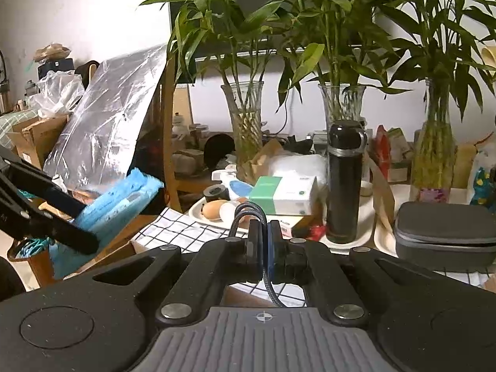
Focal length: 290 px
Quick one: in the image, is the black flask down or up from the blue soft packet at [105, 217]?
up
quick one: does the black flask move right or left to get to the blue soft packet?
left
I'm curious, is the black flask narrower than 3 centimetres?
no
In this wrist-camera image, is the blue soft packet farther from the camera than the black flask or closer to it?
closer
